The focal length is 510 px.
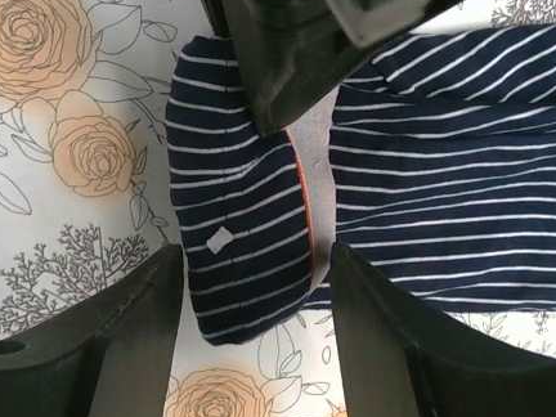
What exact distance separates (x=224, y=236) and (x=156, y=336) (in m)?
0.039

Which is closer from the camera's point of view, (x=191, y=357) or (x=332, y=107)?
(x=332, y=107)

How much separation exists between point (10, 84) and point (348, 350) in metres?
0.124

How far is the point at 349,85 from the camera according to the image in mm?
164

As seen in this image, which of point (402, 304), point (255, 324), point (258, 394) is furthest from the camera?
point (258, 394)

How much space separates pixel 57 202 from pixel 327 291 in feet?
0.317

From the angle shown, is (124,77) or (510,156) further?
(510,156)

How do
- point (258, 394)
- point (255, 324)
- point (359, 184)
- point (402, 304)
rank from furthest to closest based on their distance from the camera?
point (258, 394) > point (359, 184) > point (255, 324) > point (402, 304)

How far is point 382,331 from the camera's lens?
87mm

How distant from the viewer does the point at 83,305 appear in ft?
0.314

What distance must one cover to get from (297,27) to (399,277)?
0.434ft

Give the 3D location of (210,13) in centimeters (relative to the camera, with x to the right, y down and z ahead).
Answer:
(-1.6, -4.6, 11.8)

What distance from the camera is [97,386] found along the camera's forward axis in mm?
73

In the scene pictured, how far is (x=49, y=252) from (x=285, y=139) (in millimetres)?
87

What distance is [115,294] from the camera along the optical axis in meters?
0.102

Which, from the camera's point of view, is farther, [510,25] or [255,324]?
[510,25]

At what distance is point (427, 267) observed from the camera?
18.4 centimetres

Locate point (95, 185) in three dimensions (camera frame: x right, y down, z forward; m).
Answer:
(-0.059, -0.007, 0.162)

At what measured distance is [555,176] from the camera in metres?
0.187

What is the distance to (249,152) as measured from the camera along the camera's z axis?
0.141 metres

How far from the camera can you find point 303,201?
147 mm

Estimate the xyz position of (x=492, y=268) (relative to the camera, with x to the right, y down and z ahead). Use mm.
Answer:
(78, 22, 187)

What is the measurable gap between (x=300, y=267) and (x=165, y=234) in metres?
0.051
